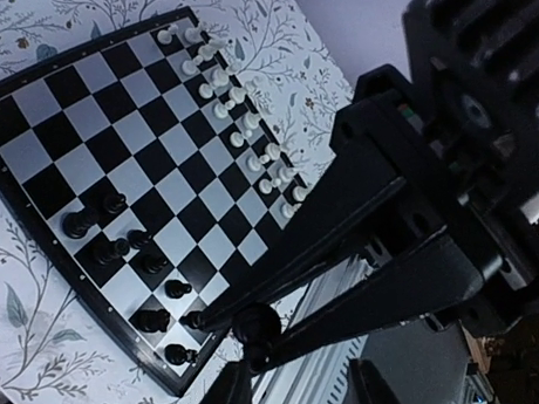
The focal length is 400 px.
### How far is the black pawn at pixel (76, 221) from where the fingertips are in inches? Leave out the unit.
8.9

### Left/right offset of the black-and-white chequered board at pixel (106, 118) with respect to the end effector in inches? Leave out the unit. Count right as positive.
-6.3

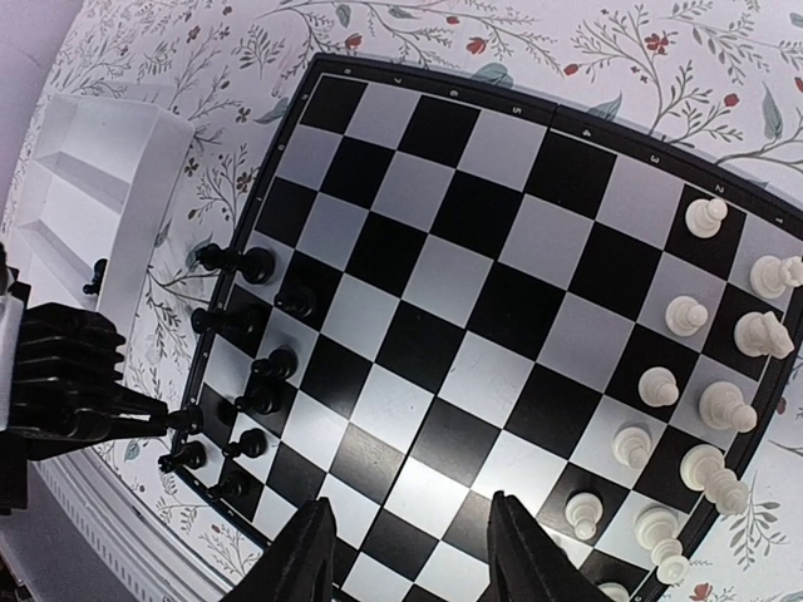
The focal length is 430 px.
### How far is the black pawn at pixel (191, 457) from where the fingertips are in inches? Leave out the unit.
7.5

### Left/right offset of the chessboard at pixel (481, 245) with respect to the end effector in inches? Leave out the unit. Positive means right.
+1.3

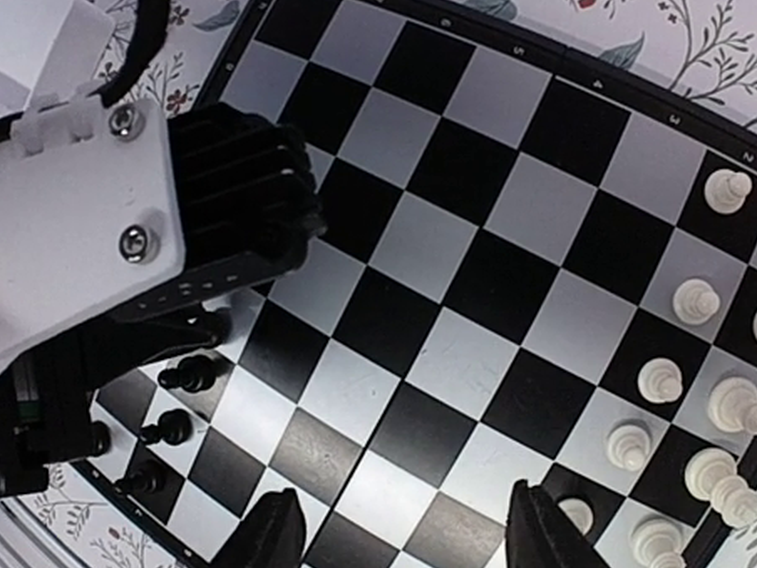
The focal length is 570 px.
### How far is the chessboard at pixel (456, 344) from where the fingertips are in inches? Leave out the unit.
4.4

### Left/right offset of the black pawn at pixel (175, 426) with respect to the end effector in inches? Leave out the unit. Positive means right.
-3.8

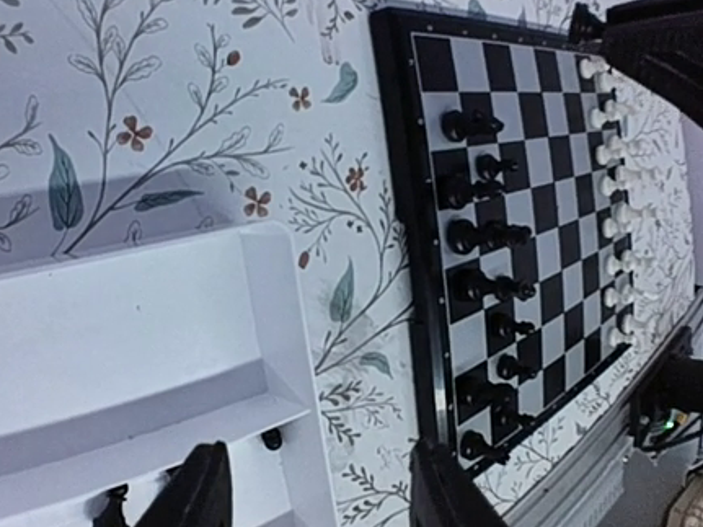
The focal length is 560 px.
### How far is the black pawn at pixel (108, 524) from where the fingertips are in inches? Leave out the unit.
5.6

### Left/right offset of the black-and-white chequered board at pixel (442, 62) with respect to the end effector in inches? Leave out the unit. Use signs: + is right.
+2.6

